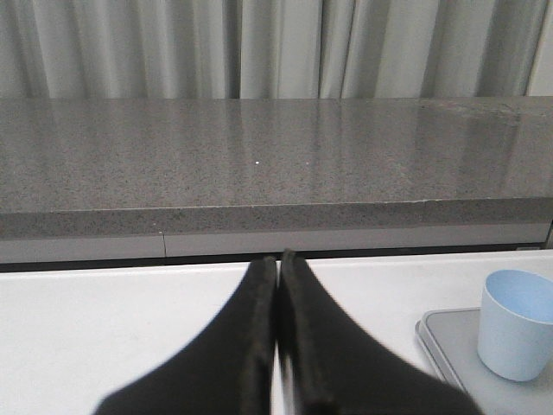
Along the camera's viewing axis, the cup at 517,324 is 36.4 centimetres out.
From the look of it, the surface at 463,32 is 115.6 centimetres from the camera.
From the lens, the surface at 258,86 is about 115.8 centimetres away.
Of the surface at 318,159 and the surface at 454,188, the lower depth value goes to the surface at 454,188.
Comparing how far the surface at 384,373 and the surface at 314,261 are from the camera, the farther is the surface at 314,261.
The cup at 517,324 and the surface at 258,86 sit about 92.1 centimetres from each other.
Looking through the camera, the surface at 292,215 is about 59.7 centimetres away.
